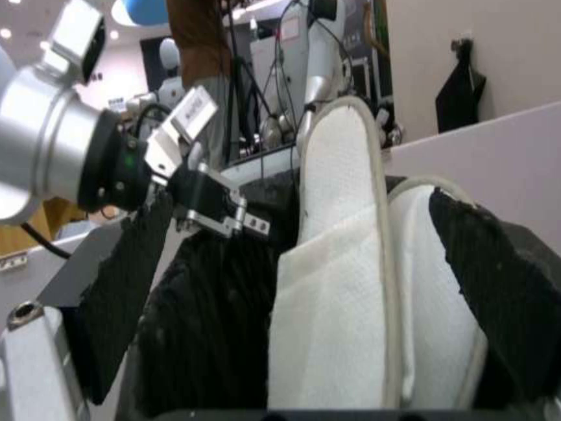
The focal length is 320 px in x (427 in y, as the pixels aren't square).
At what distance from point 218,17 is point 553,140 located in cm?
161.5

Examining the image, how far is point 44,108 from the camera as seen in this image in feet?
0.784

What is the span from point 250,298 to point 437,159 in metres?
0.562

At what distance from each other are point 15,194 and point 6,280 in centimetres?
38.0

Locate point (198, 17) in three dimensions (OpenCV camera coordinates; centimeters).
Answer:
(-46.4, -81.4, 175.4)

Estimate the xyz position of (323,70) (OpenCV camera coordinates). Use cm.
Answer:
(14.6, -35.4, 105.8)

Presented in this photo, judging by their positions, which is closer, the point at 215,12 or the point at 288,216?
the point at 288,216

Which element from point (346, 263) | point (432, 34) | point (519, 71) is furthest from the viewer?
point (432, 34)

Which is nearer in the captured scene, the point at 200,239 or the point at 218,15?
the point at 200,239

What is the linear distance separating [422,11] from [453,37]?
233mm

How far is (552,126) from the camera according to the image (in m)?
0.780

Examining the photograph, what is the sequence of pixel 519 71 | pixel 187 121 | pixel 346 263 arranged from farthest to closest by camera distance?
pixel 519 71
pixel 187 121
pixel 346 263

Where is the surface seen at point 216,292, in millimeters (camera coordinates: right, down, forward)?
(-60, 58, 294)

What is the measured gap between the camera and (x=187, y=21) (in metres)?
1.756

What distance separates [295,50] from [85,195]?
1.038 m

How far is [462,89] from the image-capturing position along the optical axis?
141.0cm

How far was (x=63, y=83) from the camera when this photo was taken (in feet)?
0.825

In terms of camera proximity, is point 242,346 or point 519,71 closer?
point 242,346

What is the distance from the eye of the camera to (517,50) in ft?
3.957

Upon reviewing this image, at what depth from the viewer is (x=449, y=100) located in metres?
1.483

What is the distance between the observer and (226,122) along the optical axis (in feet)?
6.224

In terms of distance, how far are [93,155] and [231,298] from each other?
0.150 meters

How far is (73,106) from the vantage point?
25.1cm
